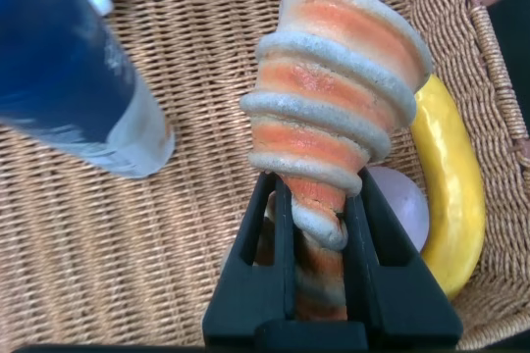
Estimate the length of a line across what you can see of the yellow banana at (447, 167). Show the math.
True size ~ 15.2 cm
Edge pixels: (441, 82), (458, 292)
Apparent size = sqrt((458 - 441)**2 + (292 - 82)**2) = 211 px
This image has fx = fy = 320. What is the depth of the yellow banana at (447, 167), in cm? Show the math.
Depth = focal length * true size / apparent size = 320 * 15.2 / 211 = 23.1 cm
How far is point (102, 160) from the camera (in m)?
0.15
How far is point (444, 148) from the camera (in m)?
0.23
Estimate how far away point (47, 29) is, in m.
0.08
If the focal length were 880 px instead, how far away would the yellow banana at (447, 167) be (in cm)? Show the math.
Depth = focal length * true size / apparent size = 880 * 15.2 / 211 = 63.4 cm
